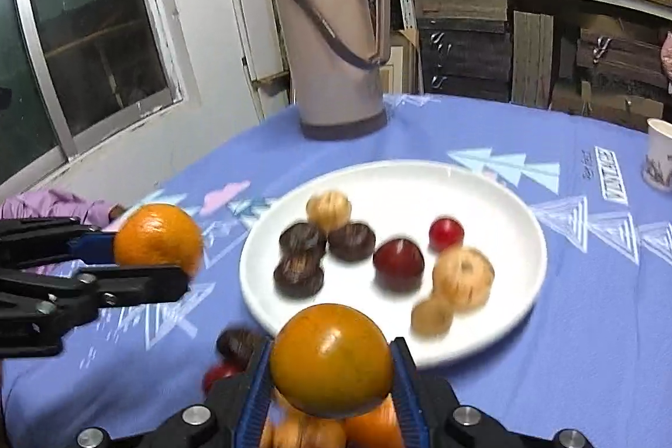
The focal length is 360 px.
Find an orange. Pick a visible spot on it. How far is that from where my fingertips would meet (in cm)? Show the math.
Where the fingertips would meet: pixel (333, 358), depth ≈ 12.9 cm
Orange: pixel (330, 358), depth ≈ 9.6 cm
Forward = object depth − fingertip depth = 9.6 − 12.9 = -3.3 cm
Right of the fingertips ≈ -0.1 cm
Down from the fingertips ≈ -0.9 cm
Distance = √(forward² + right² + down²) = √((-3.3)² + (-0.1)² + (-0.9)²) = 3.4 cm
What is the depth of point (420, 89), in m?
1.39
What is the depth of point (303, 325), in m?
0.10
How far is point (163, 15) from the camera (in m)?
1.13
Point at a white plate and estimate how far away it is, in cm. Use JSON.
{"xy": [398, 197], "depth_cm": 37.8}
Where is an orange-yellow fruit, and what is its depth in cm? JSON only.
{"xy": [307, 443], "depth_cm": 17.3}
